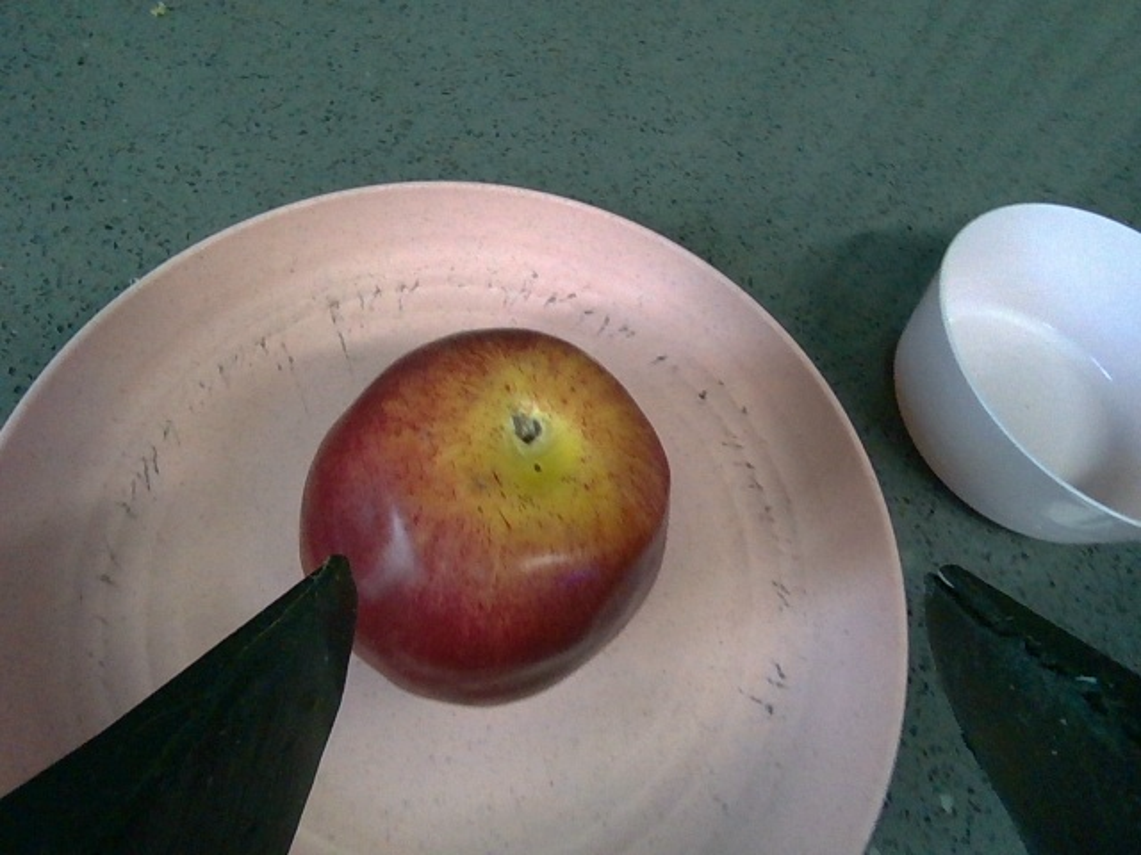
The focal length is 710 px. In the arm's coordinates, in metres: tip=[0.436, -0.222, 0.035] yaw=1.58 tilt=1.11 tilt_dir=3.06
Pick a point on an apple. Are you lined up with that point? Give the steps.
Apple: pixel (489, 488)
Where the gripper would land if lowered straight down: (580, 652)
Error right in the picture ~ -0.020 m
Error up in the picture ~ 0.023 m
Picture right, in the arm's axes = (cos(yaw), sin(yaw)) = (cos(1.58), sin(1.58)) = (-0.009, 1.000)
Picture up, in the arm's axes = (-sin(yaw), cos(yaw)) = (-1.000, -0.009)
Move = error right * picture right + error up * picture up = -0.020 * (-0.009, 1.000) + 0.023 * (-1.000, -0.009) = (-0.023, -0.020) m
New position = tip + move = (0.436, -0.222) + (-0.023, -0.020) = (0.413, -0.242) m
Length of the move = sqrt((-0.023)**2 + (-0.020)**2) = 0.030 m
Lined up (within 0.02 m)? 0.030 >= 0.02, so no
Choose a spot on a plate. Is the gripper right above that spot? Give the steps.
Plate: pixel (731, 725)
Where the gripper would land if lowered straight down: (580, 652)
Error right in the picture ~ 0.052 m
Error up in the picture ~ 0.001 m
Picture right, in the arm's axes = (cos(yaw), sin(yaw)) = (cos(1.58), sin(1.58)) = (-0.009, 1.000)
Picture up, in the arm's axes = (-sin(yaw), cos(yaw)) = (-1.000, -0.009)
Move = error right * picture right + error up * picture up = 0.052 * (-0.009, 1.000) + 0.001 * (-1.000, -0.009) = (-0.001, 0.052) m
New position = tip + move = (0.436, -0.222) + (-0.001, 0.052) = (0.435, -0.170) m
Length of the move = sqrt((-0.001)**2 + 0.052**2) = 0.052 m
Lined up (within 0.02 m)? 0.052 >= 0.02, so no
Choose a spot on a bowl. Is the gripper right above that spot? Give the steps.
Bowl: pixel (1020, 346)
Where the gripper would land if lowered straight down: (580, 652)
Error right in the picture ~ 0.177 m
Error up in the picture ~ 0.138 m
Picture right, in the arm's axes = (cos(yaw), sin(yaw)) = (cos(1.58), sin(1.58)) = (-0.009, 1.000)
Picture up, in the arm's axes = (-sin(yaw), cos(yaw)) = (-1.000, -0.009)
Move = error right * picture right + error up * picture up = 0.177 * (-0.009, 1.000) + 0.138 * (-1.000, -0.009) = (-0.140, 0.176) m
New position = tip + move = (0.436, -0.222) + (-0.140, 0.176) = (0.296, -0.046) m
Length of the move = sqrt((-0.140)**2 + 0.176**2) = 0.225 m
Lined up (within 0.02 m)? 0.225 >= 0.02, so no
